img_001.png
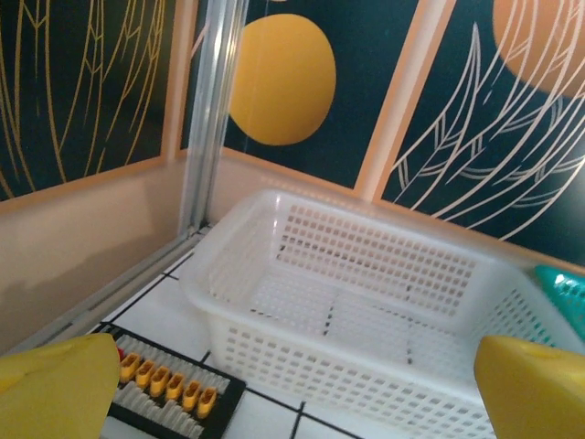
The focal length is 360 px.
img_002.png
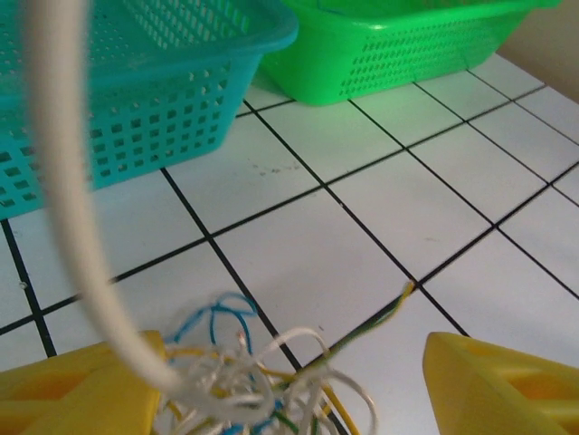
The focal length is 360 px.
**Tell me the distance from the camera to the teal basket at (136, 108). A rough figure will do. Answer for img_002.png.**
approximately 7in

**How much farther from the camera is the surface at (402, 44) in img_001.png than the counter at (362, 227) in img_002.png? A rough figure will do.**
8in

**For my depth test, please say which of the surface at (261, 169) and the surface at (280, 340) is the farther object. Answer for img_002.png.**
the surface at (261, 169)

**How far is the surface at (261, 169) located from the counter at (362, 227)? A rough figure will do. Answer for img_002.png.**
approximately 3in

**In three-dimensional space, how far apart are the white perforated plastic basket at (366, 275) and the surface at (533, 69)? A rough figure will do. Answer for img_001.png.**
approximately 13in

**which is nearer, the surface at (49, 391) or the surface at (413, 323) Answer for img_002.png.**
the surface at (49, 391)

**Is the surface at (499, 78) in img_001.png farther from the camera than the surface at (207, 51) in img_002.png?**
yes

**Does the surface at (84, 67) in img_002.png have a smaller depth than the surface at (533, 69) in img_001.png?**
yes

